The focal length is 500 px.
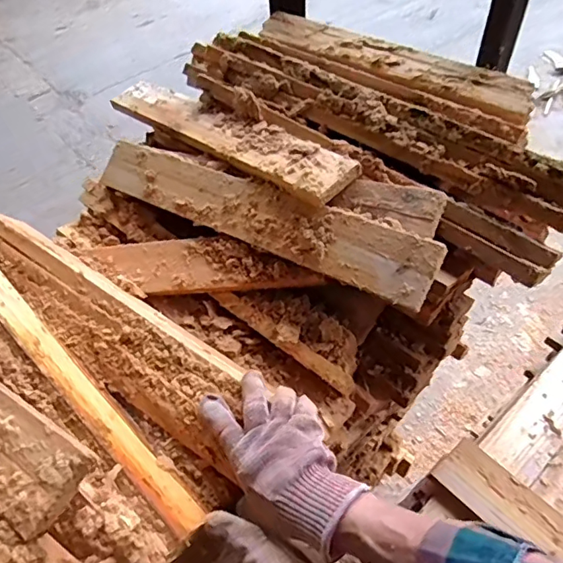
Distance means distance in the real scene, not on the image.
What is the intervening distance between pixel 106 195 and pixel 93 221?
42 mm

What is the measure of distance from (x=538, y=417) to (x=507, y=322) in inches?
75.13

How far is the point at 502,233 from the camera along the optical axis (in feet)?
1.797

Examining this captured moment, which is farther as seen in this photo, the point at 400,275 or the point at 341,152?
the point at 341,152

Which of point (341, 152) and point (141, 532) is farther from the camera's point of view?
point (341, 152)

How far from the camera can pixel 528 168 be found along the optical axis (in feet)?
1.807

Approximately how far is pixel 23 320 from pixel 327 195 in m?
0.364

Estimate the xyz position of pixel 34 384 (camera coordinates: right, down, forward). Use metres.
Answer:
(-0.235, 0.099, 0.459)

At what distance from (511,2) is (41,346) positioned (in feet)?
2.372

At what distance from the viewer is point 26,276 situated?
588 millimetres

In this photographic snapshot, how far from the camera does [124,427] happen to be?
482 millimetres

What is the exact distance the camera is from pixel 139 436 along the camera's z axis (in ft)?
1.593

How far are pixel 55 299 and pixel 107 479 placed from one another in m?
0.247

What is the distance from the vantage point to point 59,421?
0.442 metres

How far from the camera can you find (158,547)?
0.389 m

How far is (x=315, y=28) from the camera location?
85.2 centimetres

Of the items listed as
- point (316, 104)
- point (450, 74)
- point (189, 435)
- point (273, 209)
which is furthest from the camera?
point (450, 74)

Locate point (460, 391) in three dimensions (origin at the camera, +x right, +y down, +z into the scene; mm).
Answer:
(773, 478, 2181)

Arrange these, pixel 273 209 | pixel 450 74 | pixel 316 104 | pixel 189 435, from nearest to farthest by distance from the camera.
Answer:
1. pixel 189 435
2. pixel 273 209
3. pixel 316 104
4. pixel 450 74

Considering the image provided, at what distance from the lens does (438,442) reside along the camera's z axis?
2006 millimetres

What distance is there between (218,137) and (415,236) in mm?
308

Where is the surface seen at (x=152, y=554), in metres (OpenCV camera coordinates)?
(-0.101, 0.214, 0.378)
